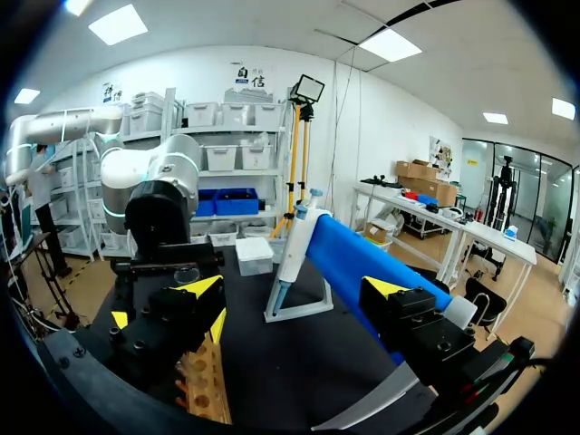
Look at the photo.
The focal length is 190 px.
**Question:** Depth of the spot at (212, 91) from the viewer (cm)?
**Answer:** 181.2 cm

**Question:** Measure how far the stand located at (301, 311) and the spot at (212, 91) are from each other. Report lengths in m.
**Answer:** 2.408 m

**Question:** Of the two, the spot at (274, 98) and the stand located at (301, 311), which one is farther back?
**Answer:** The spot at (274, 98)

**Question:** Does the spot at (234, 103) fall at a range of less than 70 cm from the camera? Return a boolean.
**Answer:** False

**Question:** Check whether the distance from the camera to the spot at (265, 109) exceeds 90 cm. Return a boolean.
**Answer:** True

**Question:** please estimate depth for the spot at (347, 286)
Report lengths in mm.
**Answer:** 184 mm

